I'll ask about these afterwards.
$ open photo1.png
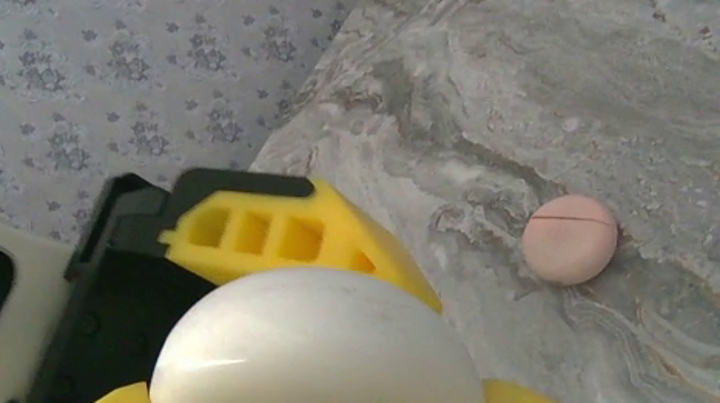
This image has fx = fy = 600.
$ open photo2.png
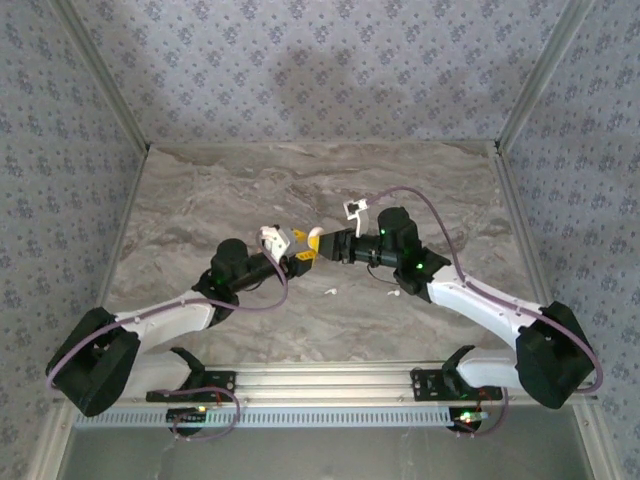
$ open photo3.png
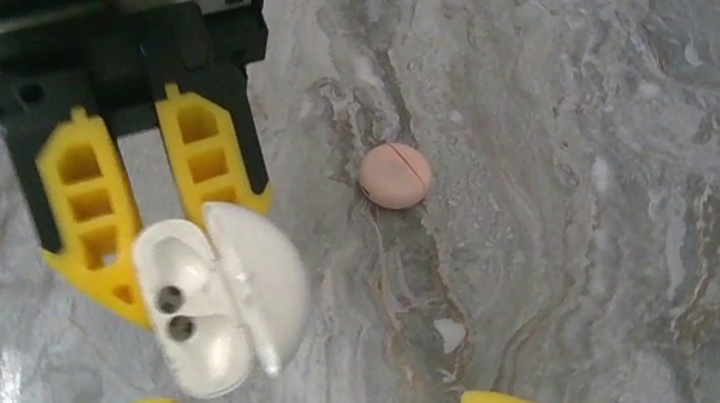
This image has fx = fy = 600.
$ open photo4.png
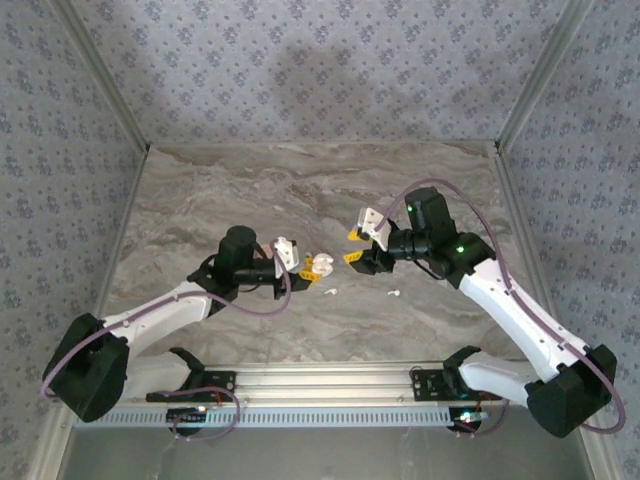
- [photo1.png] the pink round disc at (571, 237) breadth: 5 cm
